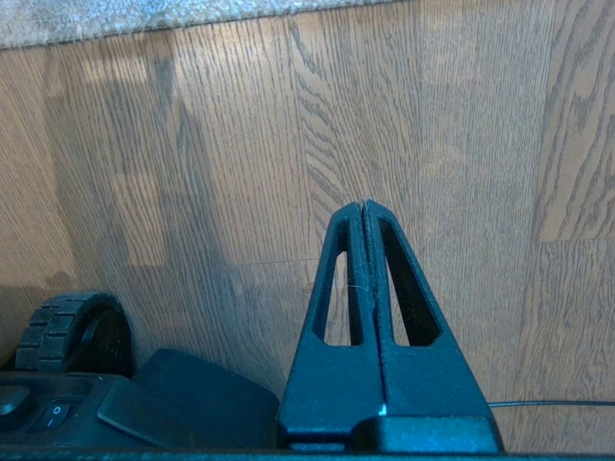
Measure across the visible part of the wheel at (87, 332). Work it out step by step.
Real span ~ 12.8 cm
Opposite edges: (25, 329), (130, 335)
Span in the image = sqrt((130 - 25)**2 + (335 - 329)**2) = 105 px
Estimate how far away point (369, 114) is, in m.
0.433
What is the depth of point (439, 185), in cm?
45.9
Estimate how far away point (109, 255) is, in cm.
52.2
